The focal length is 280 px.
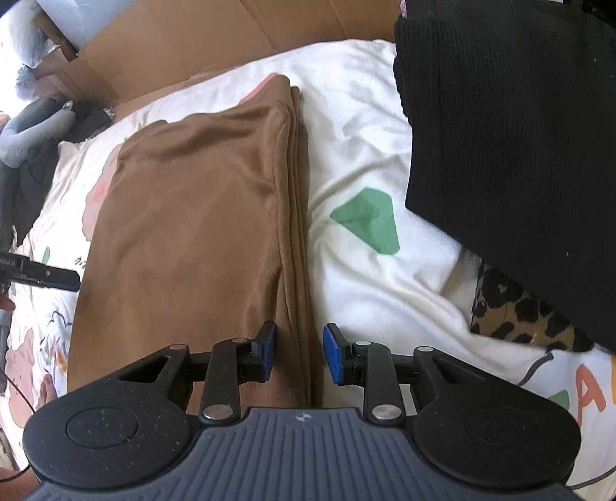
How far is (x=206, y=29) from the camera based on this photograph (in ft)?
1.153

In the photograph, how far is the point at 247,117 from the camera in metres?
0.264

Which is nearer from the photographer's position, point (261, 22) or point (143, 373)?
point (143, 373)

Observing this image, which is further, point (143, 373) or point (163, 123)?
point (163, 123)

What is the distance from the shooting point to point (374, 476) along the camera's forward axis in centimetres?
3.9

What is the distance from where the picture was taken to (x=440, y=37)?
99mm

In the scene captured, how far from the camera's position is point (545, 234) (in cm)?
11.1

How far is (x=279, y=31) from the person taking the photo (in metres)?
0.331

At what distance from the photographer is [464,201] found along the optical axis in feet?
0.478

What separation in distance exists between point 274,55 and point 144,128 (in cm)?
23.8

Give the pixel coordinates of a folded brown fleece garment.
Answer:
(192,246)

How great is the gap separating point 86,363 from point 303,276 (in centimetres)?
22.0

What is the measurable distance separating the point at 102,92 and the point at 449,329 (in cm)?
95.7

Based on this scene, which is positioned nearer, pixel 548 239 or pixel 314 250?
pixel 548 239

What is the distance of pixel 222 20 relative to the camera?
327 mm

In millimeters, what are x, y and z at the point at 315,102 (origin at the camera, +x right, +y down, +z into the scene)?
(12, -170, 278)

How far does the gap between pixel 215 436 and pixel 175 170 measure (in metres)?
0.293

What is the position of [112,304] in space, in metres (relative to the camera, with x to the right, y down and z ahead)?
(-0.175, 0.041, 0.215)

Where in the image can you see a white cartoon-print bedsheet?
[369,127]
